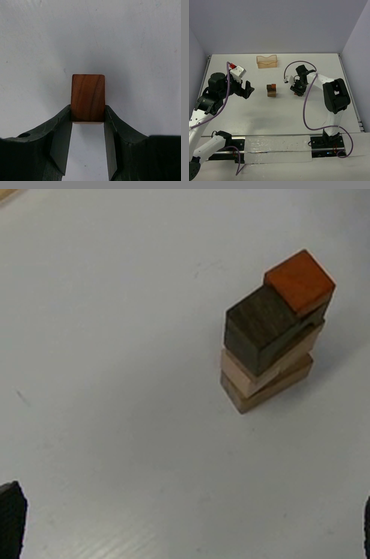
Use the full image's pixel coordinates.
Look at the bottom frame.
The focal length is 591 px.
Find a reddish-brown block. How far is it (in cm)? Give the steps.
Location: (301, 284)
Edge pixels: (283, 262), (318, 304)
Size in pixels = √((318 − 283)² + (304 − 262)²) = 55 px
Physical size ≈ 3.1 cm
Depth = focal length × physical size / size in pixels = 591 × 3.1 / 55 = 33.3 cm
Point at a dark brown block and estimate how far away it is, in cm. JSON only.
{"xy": [260, 328], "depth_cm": 32.1}
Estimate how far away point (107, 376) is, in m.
0.438
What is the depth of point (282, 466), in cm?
42.1
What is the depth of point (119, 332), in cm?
44.9
